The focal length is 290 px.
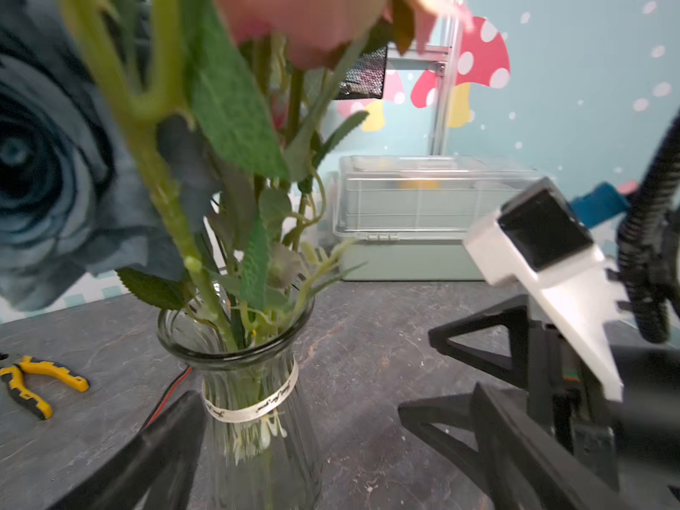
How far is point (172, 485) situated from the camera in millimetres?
82

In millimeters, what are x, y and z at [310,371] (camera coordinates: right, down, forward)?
(-43, 157, 416)

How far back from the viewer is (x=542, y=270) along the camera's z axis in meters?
0.133

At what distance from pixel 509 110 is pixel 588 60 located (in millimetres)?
156

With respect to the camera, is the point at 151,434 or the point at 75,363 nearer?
the point at 151,434

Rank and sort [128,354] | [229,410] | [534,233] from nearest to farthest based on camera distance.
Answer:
[534,233] → [229,410] → [128,354]

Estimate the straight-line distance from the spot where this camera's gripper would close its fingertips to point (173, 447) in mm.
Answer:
48

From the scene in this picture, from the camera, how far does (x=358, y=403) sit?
375 mm

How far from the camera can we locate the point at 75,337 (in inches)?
18.15

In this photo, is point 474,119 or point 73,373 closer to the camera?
point 73,373

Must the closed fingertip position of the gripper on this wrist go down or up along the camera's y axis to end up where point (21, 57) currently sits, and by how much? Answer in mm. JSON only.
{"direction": "up", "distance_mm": 86}

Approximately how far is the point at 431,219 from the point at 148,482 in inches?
20.98

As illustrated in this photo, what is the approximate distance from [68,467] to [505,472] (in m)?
0.434

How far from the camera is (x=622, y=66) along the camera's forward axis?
475mm

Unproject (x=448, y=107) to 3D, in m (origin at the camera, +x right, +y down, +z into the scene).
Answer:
(0.302, -0.386, 0.791)

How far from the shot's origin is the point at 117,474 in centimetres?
6.2

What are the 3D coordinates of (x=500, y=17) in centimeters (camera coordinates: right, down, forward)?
(35.7, -49.6, 62.5)

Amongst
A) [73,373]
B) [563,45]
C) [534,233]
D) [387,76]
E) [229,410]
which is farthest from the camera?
[387,76]

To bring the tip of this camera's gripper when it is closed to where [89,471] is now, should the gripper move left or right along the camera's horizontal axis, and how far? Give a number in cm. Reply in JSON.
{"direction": "left", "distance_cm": 26.4}

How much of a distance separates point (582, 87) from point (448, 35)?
347 millimetres

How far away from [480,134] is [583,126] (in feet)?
0.738

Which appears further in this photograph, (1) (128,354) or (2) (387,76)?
(2) (387,76)

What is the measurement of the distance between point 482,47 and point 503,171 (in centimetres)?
35.2

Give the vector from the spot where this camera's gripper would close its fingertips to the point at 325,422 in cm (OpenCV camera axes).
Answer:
(-1.6, 14.3, 25.7)

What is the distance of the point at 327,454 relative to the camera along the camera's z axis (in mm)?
321

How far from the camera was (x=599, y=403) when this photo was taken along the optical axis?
0.444 feet

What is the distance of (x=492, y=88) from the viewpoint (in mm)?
677
